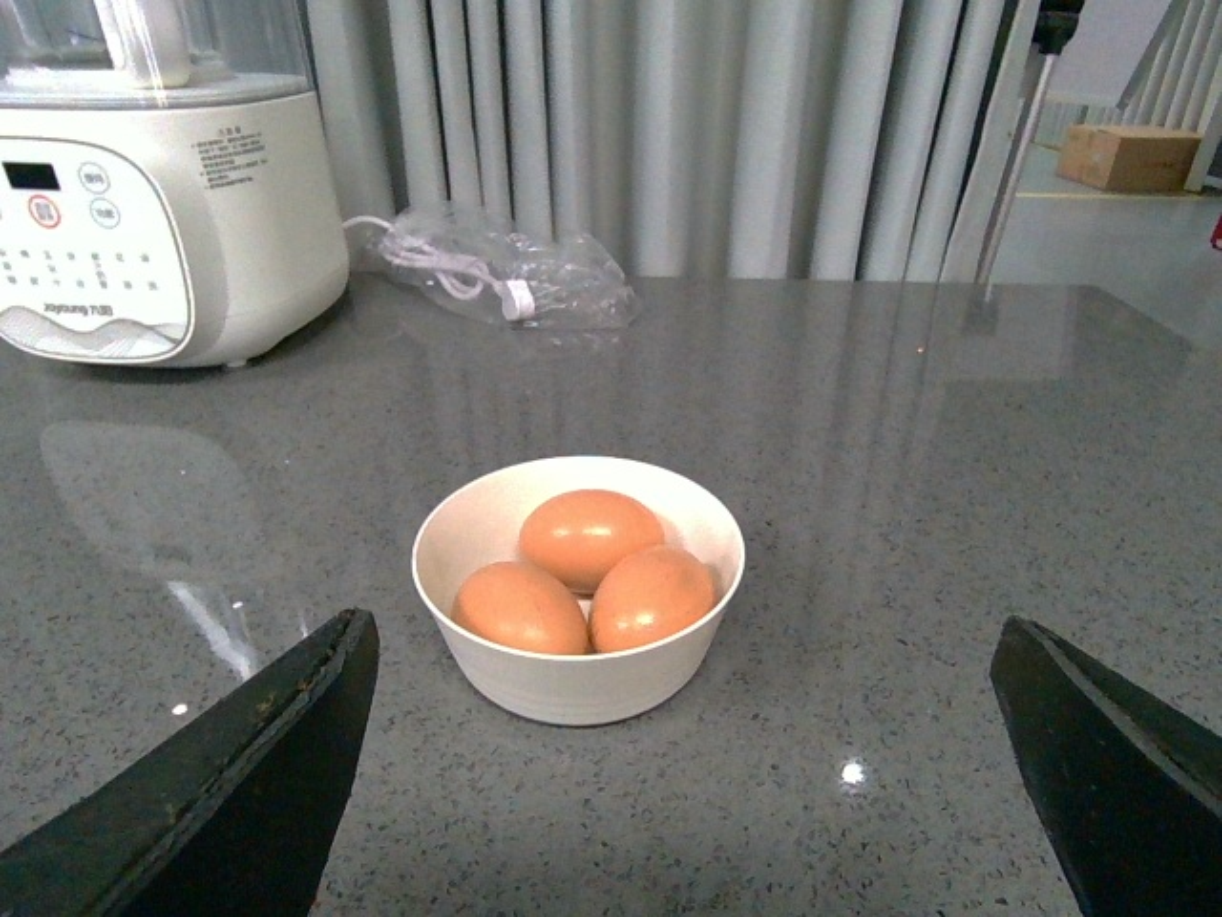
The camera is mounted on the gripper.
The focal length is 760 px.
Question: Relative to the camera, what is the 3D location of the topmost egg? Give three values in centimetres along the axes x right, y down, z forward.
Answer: (-1.3, 2.5, 29.2)

